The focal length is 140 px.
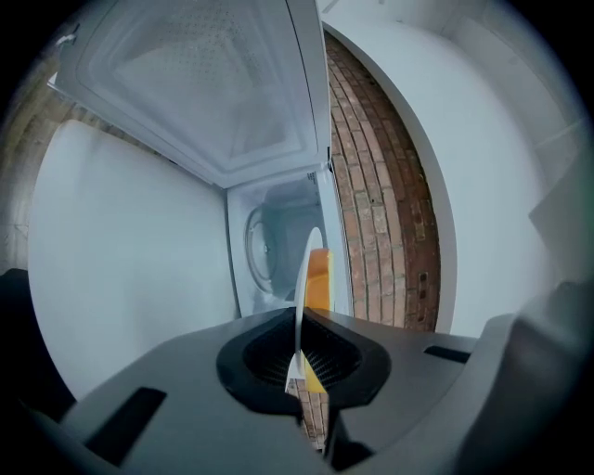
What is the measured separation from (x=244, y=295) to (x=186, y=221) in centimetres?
18.9

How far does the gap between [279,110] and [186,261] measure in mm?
250

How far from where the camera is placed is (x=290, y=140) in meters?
0.180

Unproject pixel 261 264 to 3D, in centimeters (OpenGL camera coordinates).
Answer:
(-9.4, -7.0, -35.9)

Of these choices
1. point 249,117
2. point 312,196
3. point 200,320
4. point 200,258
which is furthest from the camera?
point 312,196

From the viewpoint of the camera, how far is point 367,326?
6.8 cm

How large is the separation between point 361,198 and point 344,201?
7.0 cm

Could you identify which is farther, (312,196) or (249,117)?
(312,196)

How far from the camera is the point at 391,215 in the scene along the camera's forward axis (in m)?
0.501

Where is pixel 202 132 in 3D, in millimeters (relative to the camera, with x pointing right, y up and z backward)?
(-119, 135, -132)

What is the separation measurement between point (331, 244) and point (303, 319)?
0.575 feet

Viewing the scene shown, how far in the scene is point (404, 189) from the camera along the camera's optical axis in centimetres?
48.8

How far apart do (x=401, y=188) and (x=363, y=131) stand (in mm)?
318

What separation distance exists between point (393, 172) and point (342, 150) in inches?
9.44

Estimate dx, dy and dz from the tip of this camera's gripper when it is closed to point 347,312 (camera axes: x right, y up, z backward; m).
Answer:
(0.089, -0.089, -0.132)

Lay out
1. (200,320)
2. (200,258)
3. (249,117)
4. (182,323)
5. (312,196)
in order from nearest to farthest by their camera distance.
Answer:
(249,117) → (182,323) → (200,320) → (200,258) → (312,196)

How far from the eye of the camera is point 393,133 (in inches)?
19.24

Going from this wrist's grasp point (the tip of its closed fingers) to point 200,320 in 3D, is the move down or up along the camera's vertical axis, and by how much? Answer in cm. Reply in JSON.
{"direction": "down", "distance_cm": 8.4}

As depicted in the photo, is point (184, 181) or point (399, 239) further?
point (399, 239)

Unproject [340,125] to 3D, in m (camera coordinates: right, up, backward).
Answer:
(0.204, 0.532, -0.540)

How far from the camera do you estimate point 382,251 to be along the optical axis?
1.666 ft

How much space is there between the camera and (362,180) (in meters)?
0.524

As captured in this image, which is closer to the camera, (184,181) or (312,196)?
(184,181)

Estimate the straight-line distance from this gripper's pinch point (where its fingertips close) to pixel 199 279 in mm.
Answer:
200

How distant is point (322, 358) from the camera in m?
0.074

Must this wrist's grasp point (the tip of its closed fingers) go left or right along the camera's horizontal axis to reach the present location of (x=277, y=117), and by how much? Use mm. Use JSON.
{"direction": "left", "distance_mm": 32}

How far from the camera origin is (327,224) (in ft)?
0.835
